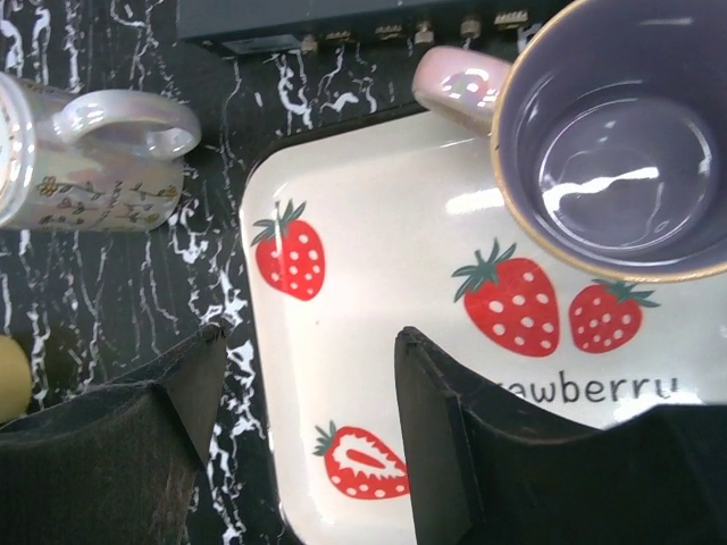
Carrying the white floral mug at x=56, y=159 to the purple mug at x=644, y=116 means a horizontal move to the right in the frame.
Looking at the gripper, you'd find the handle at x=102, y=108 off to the left in this shot.
